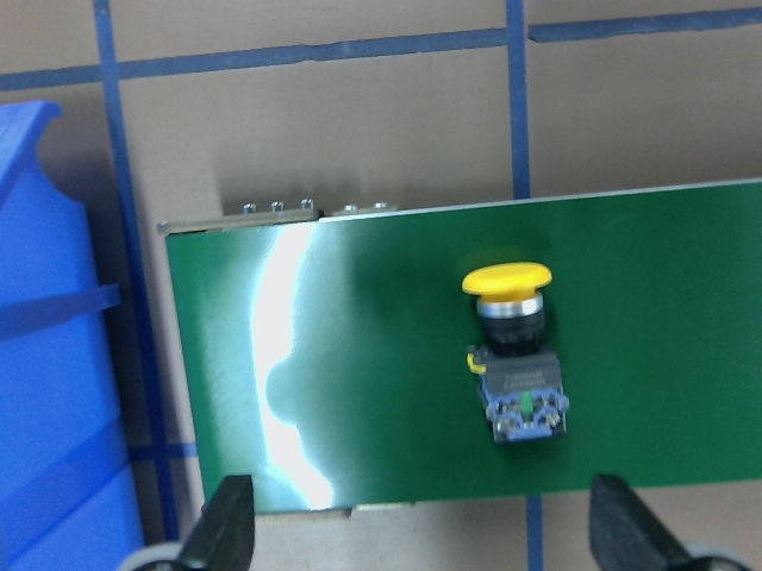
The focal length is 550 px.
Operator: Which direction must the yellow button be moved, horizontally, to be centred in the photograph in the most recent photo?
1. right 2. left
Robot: 2
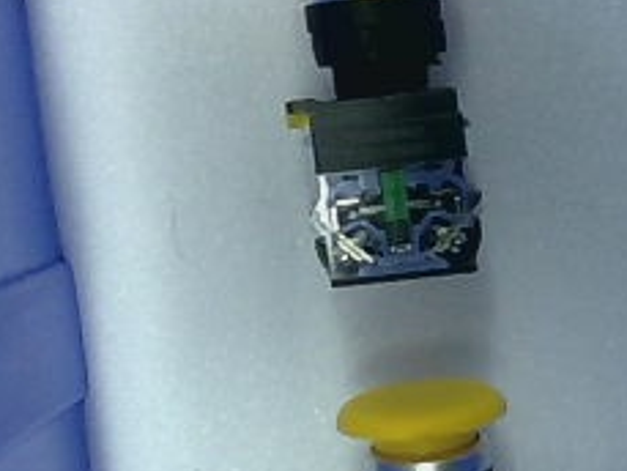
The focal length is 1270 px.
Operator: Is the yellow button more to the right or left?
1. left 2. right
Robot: 2
